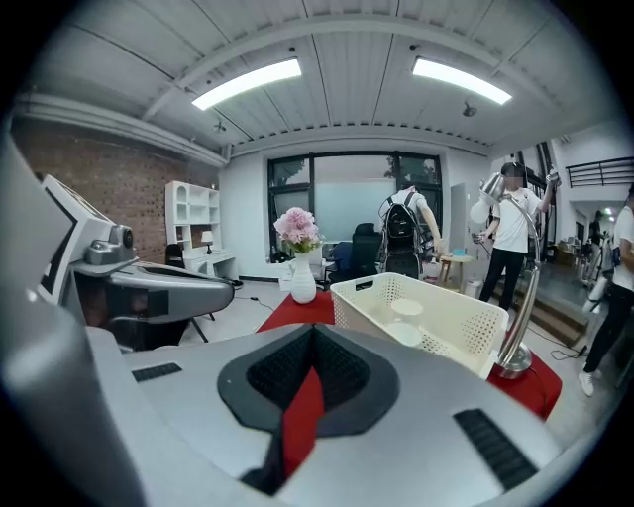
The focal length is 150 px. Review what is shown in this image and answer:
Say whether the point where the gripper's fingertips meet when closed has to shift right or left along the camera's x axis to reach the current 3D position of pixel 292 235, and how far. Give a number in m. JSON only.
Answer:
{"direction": "left", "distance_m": 0.067}

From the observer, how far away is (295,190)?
288.0 centimetres

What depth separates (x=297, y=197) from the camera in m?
2.930

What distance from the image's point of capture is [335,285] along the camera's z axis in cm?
39.7

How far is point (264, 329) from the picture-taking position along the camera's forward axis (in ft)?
1.376

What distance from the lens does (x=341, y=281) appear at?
1.798m

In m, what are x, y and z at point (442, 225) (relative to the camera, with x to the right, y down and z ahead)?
(2.446, -0.507, 2.412)

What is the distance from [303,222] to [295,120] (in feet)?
8.508

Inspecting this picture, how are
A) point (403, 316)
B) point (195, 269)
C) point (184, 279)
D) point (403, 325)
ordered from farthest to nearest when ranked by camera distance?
point (195, 269) → point (403, 316) → point (403, 325) → point (184, 279)

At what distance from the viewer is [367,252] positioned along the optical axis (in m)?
1.955

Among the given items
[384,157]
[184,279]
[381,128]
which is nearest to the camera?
[184,279]

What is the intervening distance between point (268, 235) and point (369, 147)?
261.0 centimetres

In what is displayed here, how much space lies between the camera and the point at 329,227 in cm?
289.1

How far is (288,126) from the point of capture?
214.2 cm

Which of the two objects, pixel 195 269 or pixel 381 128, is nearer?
pixel 195 269

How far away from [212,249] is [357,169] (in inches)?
126.69

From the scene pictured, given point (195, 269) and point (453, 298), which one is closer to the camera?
point (453, 298)

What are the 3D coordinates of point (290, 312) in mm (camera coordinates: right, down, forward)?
(-96, 223, 518)

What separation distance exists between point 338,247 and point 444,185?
2.389m

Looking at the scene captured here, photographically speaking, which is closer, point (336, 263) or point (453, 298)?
point (453, 298)

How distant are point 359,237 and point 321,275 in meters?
0.831

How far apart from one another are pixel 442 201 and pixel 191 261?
4374mm

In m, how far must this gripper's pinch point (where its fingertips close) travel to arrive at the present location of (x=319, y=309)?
0.457

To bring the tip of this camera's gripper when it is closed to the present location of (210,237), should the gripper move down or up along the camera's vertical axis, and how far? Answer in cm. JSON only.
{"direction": "up", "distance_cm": 29.1}

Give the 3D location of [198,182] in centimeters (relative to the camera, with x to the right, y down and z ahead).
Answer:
(-226.1, -130.8, 227.4)

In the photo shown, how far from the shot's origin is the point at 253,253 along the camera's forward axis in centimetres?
287.2

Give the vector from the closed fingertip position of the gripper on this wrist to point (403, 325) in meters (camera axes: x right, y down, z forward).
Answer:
(0.192, 0.106, 0.169)
